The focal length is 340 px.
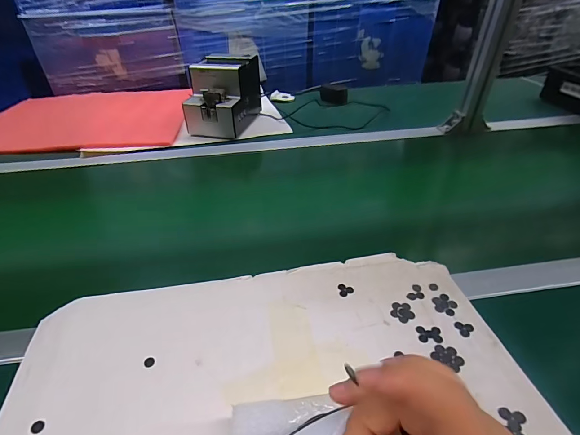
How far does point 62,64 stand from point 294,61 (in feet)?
2.317

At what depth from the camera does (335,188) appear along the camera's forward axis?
1.220 metres

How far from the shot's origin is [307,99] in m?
1.005

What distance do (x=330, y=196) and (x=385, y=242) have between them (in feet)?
0.855

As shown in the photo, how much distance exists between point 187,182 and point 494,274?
0.967 meters

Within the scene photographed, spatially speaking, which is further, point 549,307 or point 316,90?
point 316,90

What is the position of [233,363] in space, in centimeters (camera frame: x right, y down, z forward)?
(-5.8, 14.9, 34.1)

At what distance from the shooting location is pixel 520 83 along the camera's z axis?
1043 millimetres

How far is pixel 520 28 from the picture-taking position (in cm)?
127.0

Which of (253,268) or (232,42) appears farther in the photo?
(253,268)

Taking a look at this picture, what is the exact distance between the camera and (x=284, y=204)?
4.169 ft

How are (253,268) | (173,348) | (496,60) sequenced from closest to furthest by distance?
(173,348)
(496,60)
(253,268)

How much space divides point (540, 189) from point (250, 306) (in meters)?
1.488

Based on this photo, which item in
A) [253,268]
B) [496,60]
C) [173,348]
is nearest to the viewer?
[173,348]

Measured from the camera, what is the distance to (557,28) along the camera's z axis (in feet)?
4.253

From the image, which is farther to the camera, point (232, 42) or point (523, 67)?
point (523, 67)

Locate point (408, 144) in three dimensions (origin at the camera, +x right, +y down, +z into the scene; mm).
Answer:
(347, -213, 1012)

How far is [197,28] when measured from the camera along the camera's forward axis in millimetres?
1007

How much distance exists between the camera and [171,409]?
0.306 metres

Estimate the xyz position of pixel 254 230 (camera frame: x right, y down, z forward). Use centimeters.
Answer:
(-13.4, 4.8, 126.3)

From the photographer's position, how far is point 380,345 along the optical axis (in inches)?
14.19

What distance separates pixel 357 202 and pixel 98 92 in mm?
913

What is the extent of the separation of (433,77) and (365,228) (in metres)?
0.744
